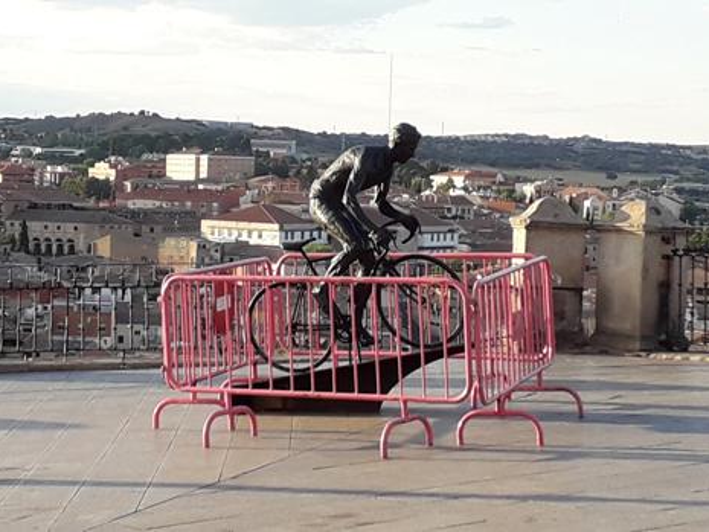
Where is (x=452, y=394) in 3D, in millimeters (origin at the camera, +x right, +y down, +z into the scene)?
(703, 923, 10071)

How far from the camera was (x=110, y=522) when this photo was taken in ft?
21.4

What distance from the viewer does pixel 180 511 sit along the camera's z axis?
6.71 metres

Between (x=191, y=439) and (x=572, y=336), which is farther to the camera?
(x=572, y=336)

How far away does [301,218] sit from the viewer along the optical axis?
93.0 ft

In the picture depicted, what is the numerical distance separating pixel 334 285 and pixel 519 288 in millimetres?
1226

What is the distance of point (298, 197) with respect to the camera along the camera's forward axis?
212 feet

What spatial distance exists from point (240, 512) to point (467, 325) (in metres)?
1.97

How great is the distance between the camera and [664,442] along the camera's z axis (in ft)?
27.7

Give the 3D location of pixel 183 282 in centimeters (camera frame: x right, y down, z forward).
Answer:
(-108, 11, 889)

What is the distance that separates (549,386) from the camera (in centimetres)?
1004

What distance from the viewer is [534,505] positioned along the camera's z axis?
22.4 ft

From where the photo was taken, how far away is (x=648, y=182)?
246 feet

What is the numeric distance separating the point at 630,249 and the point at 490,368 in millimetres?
4975

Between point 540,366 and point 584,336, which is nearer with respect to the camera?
point 540,366

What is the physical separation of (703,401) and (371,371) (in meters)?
2.68

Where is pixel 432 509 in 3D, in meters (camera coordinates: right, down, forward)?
(0.37, 1.17, 6.70)

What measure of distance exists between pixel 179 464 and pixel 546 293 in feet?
9.89

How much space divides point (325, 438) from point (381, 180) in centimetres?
180

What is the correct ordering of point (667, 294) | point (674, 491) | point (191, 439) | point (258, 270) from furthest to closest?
point (667, 294)
point (258, 270)
point (191, 439)
point (674, 491)

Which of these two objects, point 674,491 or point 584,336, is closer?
point 674,491

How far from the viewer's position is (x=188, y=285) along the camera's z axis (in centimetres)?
891

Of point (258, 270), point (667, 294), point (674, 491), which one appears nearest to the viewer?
point (674, 491)
